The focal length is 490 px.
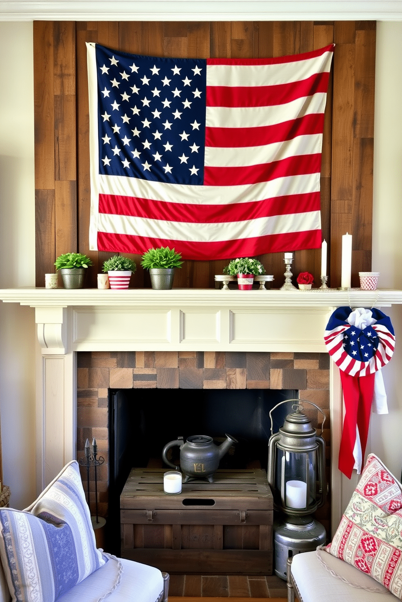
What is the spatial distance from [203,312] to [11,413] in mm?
1185

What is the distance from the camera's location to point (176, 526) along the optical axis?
244cm

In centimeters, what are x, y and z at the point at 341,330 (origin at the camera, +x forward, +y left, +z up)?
(240, -69, -14)

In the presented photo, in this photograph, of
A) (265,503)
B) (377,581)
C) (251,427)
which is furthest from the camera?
(251,427)

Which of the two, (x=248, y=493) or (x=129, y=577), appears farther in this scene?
(x=248, y=493)

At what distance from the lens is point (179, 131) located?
102 inches

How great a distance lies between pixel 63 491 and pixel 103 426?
77 centimetres

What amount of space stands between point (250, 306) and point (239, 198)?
58cm

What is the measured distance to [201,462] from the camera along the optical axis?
8.32 feet

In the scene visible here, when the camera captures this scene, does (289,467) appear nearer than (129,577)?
No

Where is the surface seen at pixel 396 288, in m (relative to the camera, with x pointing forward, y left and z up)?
(2.65, -1.06, 0.07)

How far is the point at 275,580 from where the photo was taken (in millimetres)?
2396

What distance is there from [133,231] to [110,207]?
7.0 inches

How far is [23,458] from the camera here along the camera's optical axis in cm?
267

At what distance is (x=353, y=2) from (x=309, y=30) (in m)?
0.24

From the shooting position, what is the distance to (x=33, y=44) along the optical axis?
101 inches

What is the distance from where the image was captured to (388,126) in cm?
259

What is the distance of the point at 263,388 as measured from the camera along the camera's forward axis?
8.80ft

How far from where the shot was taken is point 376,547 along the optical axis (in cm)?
181

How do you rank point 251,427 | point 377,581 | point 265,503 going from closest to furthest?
point 377,581 → point 265,503 → point 251,427

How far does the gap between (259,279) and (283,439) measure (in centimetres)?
82

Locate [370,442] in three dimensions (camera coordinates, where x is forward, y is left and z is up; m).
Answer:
(2.65, -0.92, -0.77)
